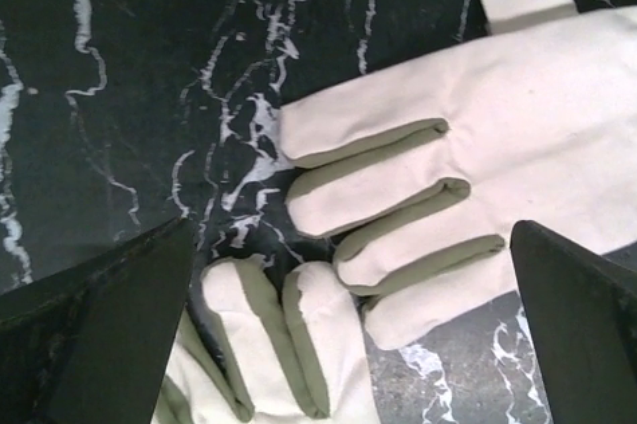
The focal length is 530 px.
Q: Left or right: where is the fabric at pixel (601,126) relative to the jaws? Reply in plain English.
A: Relative to the end effector, the fabric at pixel (601,126) falls on the right.
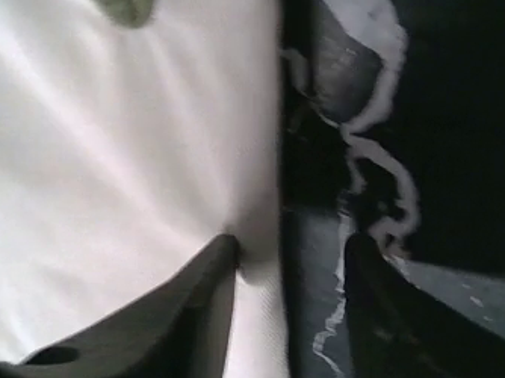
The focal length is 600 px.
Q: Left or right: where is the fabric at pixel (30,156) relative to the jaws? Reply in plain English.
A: Relative to the end effector, the fabric at pixel (30,156) falls on the left.
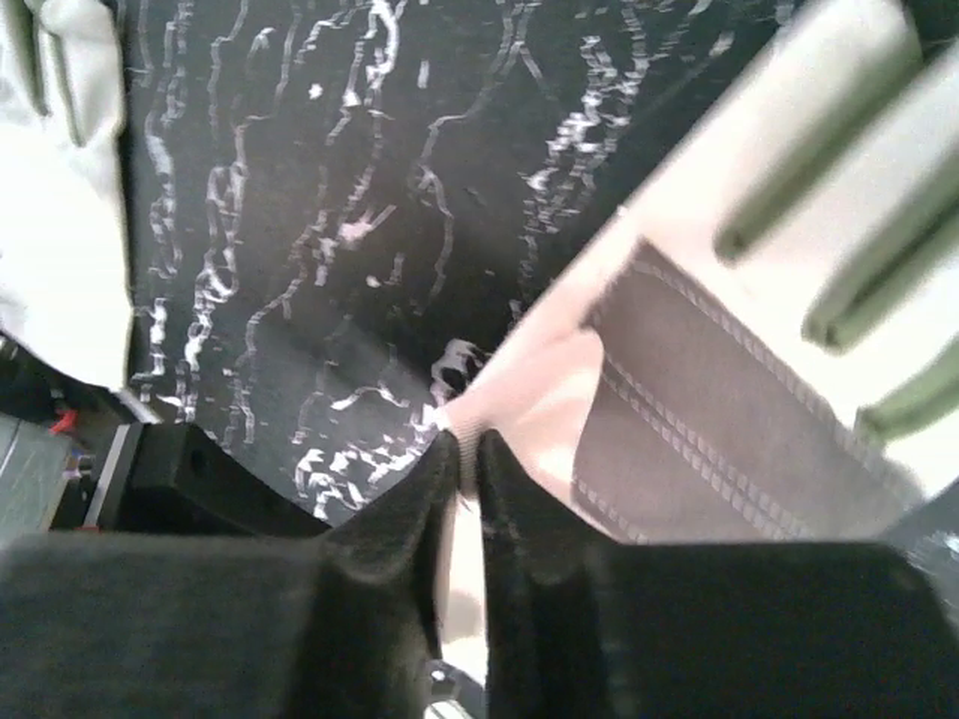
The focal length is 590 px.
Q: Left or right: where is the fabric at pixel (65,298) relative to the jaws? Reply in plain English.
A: Relative to the end effector, the fabric at pixel (65,298) falls on the left.
